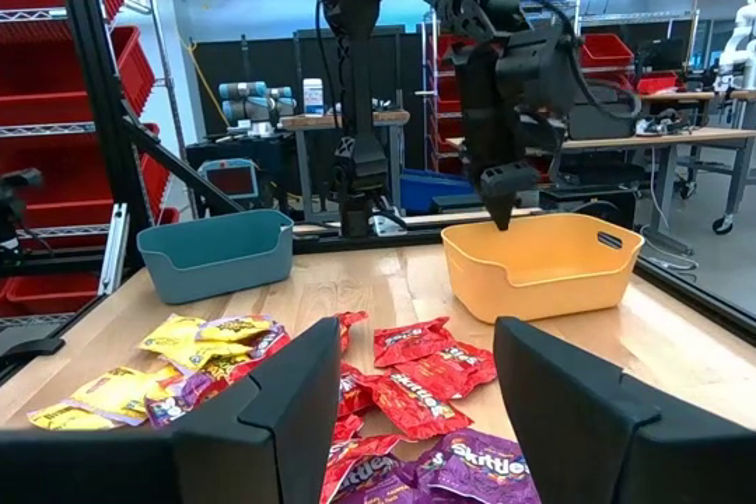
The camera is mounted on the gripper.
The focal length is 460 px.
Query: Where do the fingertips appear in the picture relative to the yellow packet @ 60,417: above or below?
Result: above
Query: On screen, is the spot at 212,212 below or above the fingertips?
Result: above
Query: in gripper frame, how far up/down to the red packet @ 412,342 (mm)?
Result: down by 179 millimeters
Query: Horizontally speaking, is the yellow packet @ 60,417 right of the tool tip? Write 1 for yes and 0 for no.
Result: 0
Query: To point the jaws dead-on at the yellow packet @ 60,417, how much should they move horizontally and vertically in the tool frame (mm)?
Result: left by 261 millimeters, then down by 190 millimeters
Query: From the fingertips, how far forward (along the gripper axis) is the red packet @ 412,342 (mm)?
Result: 288 millimeters
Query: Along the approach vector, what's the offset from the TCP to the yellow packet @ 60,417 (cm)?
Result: 19.1 centimeters
